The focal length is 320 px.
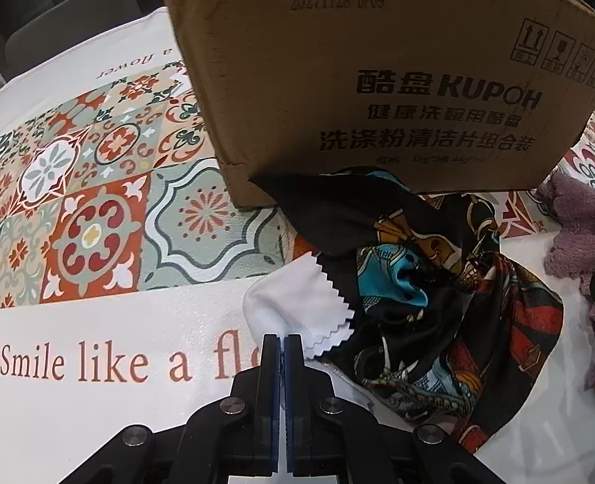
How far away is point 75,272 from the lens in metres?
0.19

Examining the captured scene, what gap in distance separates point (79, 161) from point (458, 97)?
30.9cm

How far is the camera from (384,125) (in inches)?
5.58

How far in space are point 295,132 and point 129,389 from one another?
164 millimetres

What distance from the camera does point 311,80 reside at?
117 mm

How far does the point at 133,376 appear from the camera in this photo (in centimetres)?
15.1

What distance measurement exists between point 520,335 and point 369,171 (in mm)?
100

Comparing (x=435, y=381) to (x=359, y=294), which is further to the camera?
(x=359, y=294)

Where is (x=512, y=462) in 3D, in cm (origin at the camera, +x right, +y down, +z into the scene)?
(12.5, 12.0, 11.5)

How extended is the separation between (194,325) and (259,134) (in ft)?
0.35

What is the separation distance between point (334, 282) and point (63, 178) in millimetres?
267

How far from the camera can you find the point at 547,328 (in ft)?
0.35

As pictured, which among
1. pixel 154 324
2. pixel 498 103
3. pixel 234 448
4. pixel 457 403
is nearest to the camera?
pixel 234 448

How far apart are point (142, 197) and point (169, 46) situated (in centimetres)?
28.6

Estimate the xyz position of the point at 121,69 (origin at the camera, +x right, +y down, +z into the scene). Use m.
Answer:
(-0.235, -0.241, 0.336)

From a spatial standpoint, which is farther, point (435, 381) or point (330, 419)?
point (435, 381)

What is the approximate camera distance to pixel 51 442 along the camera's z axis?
0.413ft

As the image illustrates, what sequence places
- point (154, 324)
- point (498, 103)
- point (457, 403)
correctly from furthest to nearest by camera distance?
point (154, 324) → point (498, 103) → point (457, 403)

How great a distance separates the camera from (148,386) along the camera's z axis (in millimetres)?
148

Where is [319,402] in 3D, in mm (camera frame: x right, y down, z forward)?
(7, 44, 80)

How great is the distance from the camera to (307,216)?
0.16 m

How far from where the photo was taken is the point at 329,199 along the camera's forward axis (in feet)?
0.50

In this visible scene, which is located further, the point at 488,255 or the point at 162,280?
the point at 162,280
